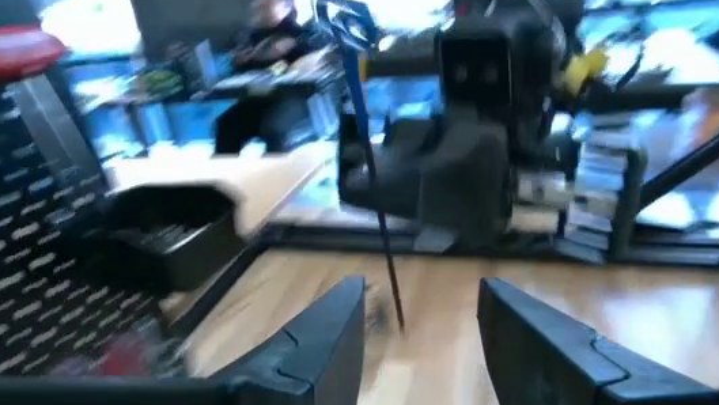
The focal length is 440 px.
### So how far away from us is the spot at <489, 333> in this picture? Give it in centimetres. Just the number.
9.4

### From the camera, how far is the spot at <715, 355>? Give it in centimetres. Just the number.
45.7

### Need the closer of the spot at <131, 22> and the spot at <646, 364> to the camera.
spot at <646, 364>

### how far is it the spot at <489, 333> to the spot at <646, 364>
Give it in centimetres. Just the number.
3.6

